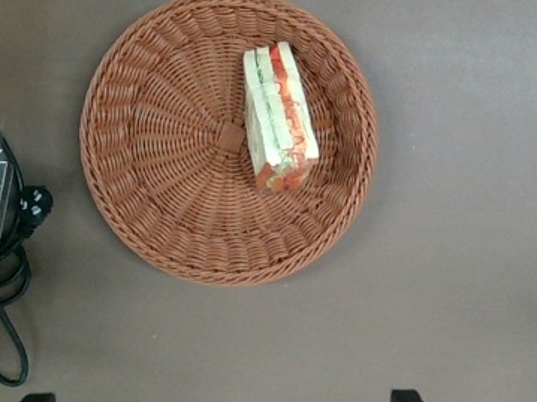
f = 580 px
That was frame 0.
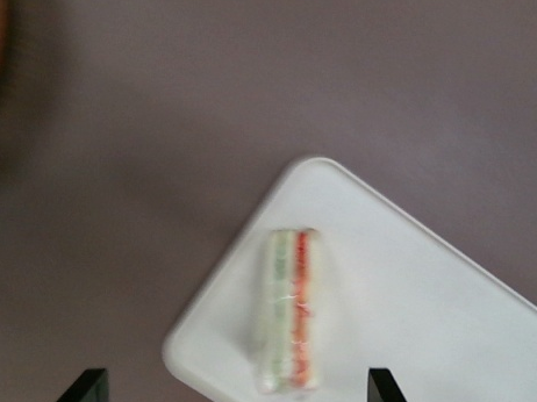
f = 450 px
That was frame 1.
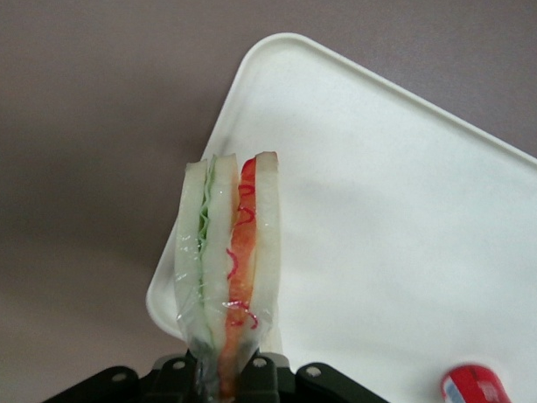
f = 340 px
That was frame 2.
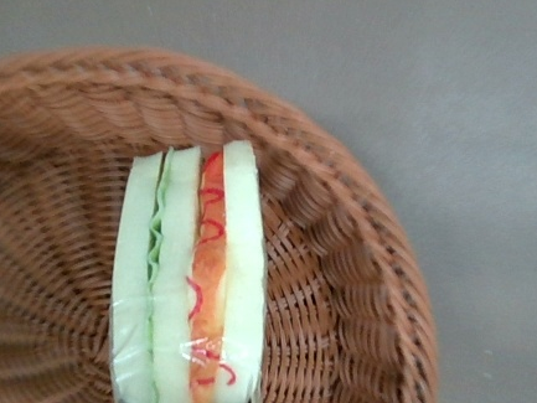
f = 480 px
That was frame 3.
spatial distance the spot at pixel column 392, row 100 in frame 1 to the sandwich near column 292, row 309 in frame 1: 210 mm
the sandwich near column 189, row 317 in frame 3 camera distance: 126 mm
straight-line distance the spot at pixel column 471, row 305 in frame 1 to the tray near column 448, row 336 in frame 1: 38 mm
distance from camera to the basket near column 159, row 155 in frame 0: 618 mm
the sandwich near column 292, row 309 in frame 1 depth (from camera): 386 mm
